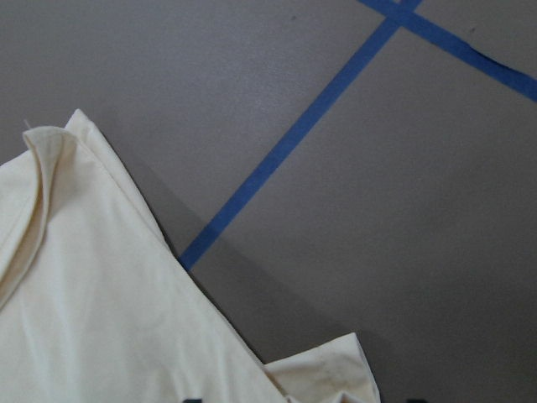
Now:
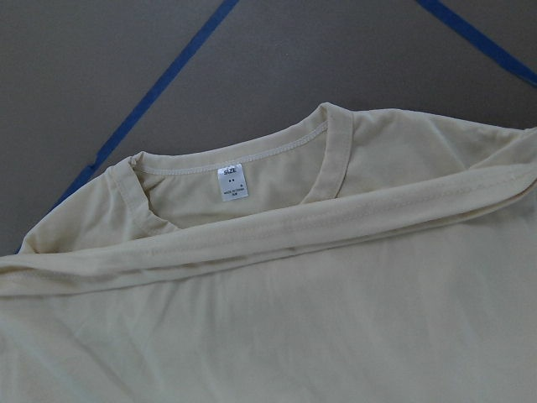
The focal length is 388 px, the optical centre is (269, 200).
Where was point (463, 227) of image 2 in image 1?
out of view
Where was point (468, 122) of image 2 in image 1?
out of view
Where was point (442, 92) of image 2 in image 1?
out of view
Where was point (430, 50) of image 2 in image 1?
out of view
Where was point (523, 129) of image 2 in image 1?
out of view
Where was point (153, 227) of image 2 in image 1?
out of view
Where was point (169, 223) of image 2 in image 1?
out of view
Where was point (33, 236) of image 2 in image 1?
out of view
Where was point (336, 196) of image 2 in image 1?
out of view
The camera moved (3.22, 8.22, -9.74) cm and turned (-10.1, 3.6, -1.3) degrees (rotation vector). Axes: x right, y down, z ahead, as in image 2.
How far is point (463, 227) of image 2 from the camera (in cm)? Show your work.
Same point in image 1: out of view, so can't triangulate
Depth by eye ≈ 26.1 cm
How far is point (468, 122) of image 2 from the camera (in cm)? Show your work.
Same point in image 1: out of view, so can't triangulate
Depth by eye ≈ 26.3 cm
